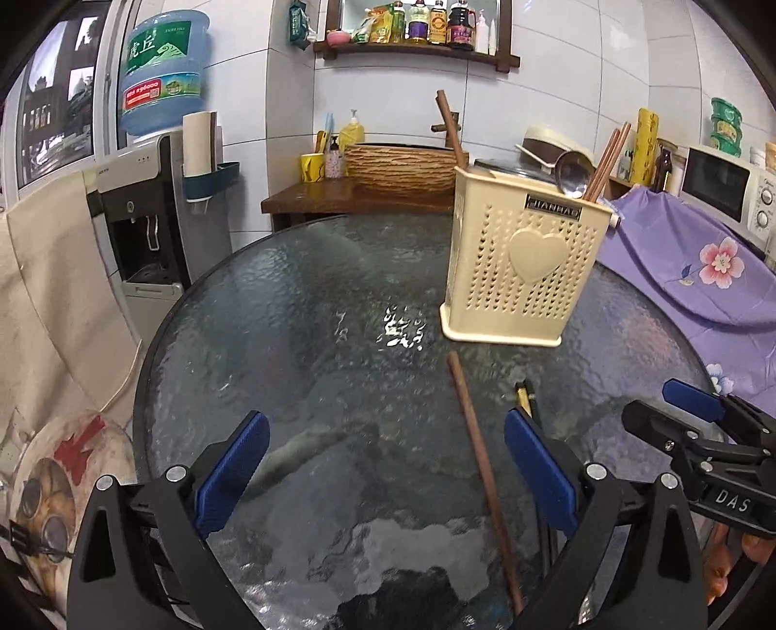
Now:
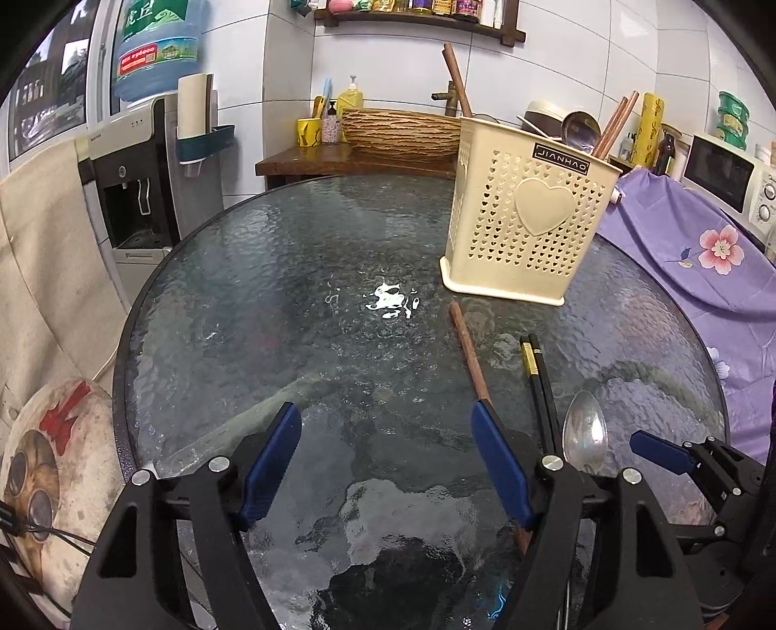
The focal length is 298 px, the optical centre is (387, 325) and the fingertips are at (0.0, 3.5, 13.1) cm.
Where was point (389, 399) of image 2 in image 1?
[391, 448]
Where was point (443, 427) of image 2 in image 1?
[441, 472]
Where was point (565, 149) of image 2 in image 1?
[556, 198]
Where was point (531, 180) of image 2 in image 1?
[524, 231]
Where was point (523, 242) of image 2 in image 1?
[518, 289]
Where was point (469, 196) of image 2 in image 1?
[464, 251]
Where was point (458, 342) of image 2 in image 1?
[456, 392]
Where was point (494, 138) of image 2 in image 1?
[487, 193]
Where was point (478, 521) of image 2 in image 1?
[472, 556]
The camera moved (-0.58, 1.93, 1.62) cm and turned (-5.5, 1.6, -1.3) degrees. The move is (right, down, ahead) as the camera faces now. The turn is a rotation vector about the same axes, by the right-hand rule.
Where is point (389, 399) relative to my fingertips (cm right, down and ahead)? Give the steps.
Same point in image 1: (391, 448)
Lens distortion: too large to triangulate
Depth by eye: about 18.3 cm
Right of the camera = (x - centre x) * depth / focal length = (389 - 387) * 18.3 / 298 = 0.1 cm
Down from the camera = (y - centre y) * depth / focal length = (399 - 325) * 18.3 / 298 = 4.5 cm
From the fingertips = (right, down, depth) - fingertips = (0.1, 4.5, 18.3) - (0.0, 3.5, 13.1) = (0.1, 1.0, 5.2) cm
Would closing now pinch that exact spot? no
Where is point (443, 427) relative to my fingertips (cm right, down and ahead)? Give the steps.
Same point in image 1: (441, 472)
Lens distortion: too large to triangulate
Depth by eye: about 17.1 cm
Right of the camera: about 3.4 cm
Down from the camera: about 6.2 cm
From the fingertips = (right, down, depth) - fingertips = (3.4, 6.2, 17.1) - (0.0, 3.5, 13.1) = (3.4, 2.7, 4.0) cm
Would closing now pinch that exact spot? no
